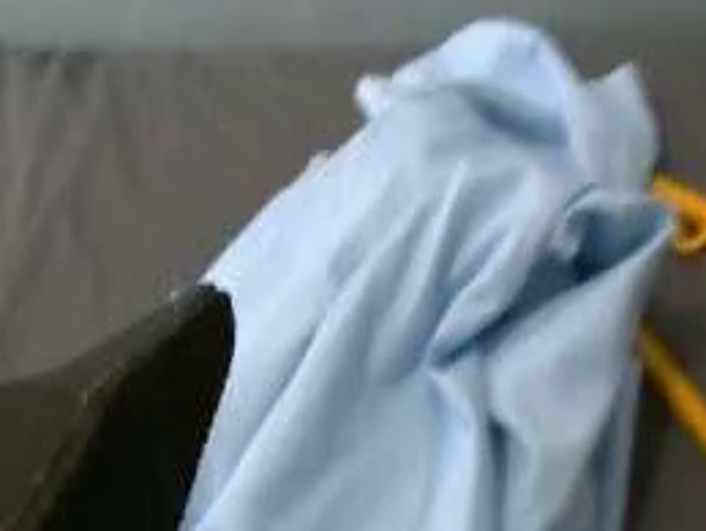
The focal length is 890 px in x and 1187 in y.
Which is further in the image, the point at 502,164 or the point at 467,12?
the point at 467,12

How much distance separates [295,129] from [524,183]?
1.167 feet

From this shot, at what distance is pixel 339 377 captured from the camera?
0.340m

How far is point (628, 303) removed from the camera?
1.153ft

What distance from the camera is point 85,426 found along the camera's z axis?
0.093 metres

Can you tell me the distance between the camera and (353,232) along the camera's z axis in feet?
1.217

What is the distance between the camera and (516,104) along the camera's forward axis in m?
0.479

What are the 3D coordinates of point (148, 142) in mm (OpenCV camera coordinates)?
(-156, -72, 742)

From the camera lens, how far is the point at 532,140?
0.471 meters

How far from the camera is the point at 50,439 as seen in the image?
0.303ft

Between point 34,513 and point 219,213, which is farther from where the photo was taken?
point 219,213

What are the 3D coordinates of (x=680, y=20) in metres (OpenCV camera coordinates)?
(0.234, -0.133, 0.610)

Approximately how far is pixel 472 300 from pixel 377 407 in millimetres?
48

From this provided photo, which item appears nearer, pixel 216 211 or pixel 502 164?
pixel 502 164

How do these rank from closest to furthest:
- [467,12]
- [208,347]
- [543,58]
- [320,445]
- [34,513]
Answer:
1. [34,513]
2. [208,347]
3. [320,445]
4. [543,58]
5. [467,12]

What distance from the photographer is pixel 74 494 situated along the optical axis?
8.9 centimetres

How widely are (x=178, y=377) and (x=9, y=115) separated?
30.82 inches

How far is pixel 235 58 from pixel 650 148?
42.6 centimetres

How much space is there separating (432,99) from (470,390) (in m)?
0.133

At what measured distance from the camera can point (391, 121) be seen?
1.360ft

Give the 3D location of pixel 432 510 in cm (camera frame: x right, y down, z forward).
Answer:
(3.0, 6.8, 32.5)

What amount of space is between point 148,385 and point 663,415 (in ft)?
1.128

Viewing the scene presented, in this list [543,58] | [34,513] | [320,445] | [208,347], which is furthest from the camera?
[543,58]
